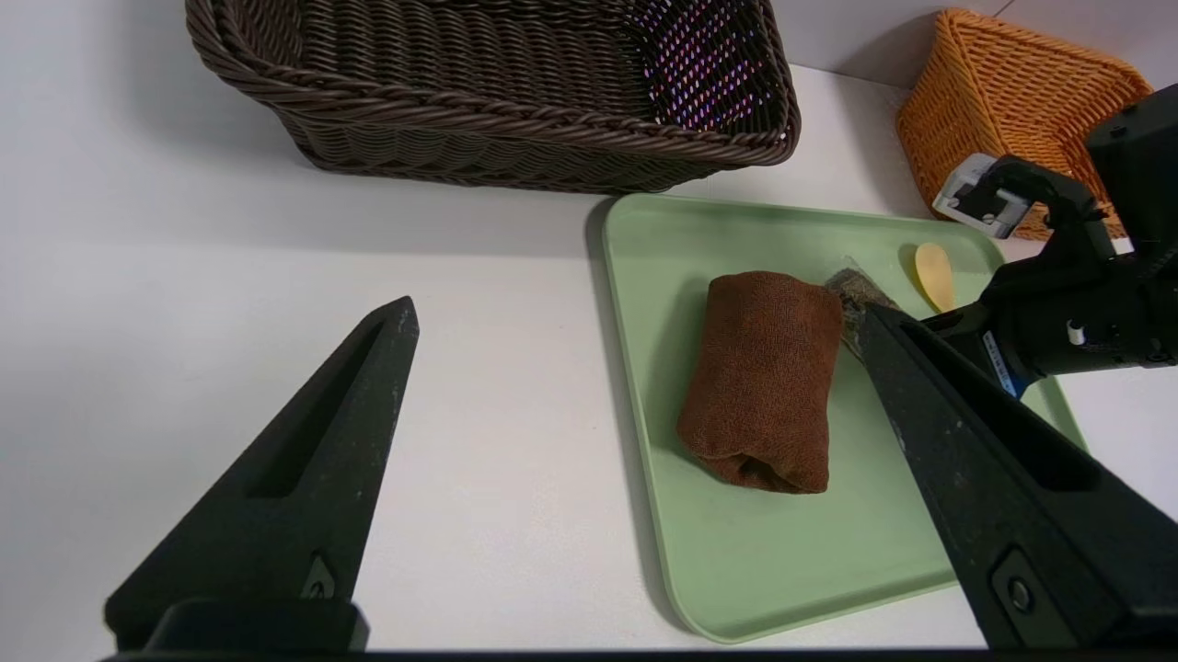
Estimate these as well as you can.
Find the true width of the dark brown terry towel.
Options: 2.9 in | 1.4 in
2.9 in
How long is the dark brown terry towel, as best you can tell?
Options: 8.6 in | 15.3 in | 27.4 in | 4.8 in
4.8 in
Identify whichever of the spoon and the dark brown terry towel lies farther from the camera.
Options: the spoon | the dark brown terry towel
the spoon
